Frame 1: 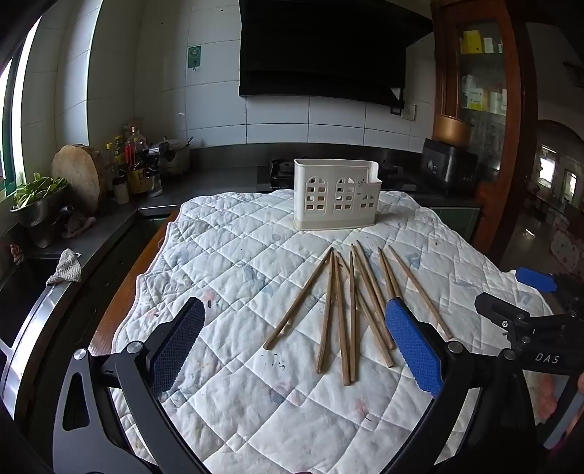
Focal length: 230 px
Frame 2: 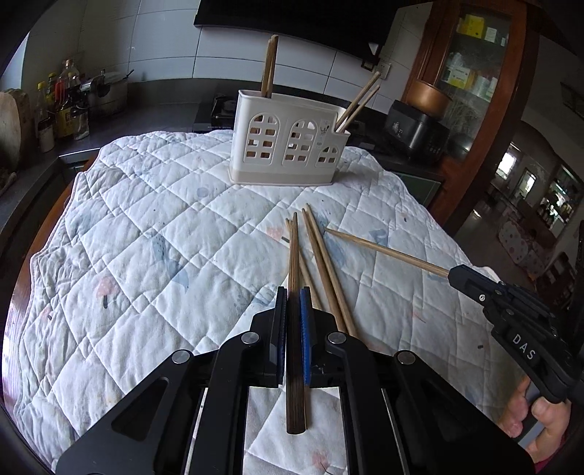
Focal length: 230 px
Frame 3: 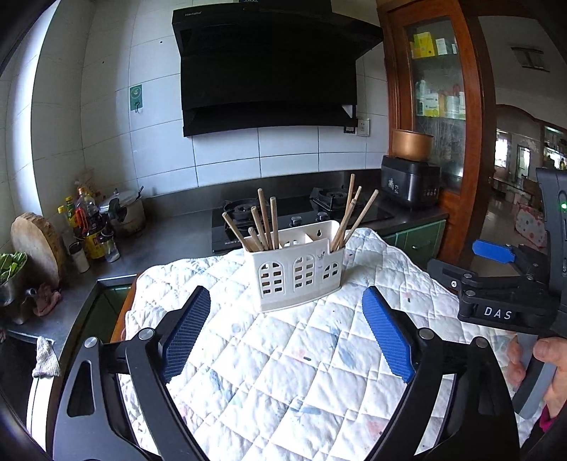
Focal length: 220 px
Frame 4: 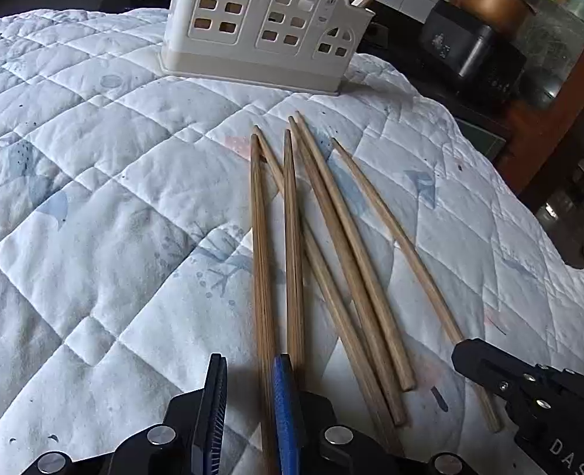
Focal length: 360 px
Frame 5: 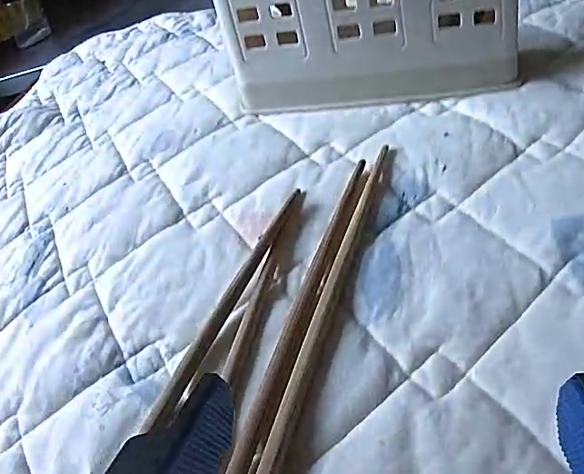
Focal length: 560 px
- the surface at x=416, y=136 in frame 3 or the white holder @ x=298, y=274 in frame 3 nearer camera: white holder @ x=298, y=274 in frame 3
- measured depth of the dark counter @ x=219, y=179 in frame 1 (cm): 93
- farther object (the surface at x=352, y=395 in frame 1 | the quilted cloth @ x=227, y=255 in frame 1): quilted cloth @ x=227, y=255 in frame 1
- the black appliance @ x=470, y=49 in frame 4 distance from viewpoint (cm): 81
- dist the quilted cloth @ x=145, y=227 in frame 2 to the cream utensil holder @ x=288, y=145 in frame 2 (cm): 24
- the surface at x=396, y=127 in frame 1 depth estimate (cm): 116
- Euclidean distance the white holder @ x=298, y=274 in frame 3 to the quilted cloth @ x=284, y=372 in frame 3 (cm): 18
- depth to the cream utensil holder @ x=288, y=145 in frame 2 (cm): 33
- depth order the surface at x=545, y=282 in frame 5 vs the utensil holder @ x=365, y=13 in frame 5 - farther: utensil holder @ x=365, y=13 in frame 5
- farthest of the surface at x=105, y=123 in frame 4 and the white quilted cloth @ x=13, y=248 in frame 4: surface at x=105, y=123 in frame 4
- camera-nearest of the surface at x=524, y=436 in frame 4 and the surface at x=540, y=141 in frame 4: surface at x=524, y=436 in frame 4
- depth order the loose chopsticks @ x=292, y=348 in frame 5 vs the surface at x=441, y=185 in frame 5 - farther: surface at x=441, y=185 in frame 5
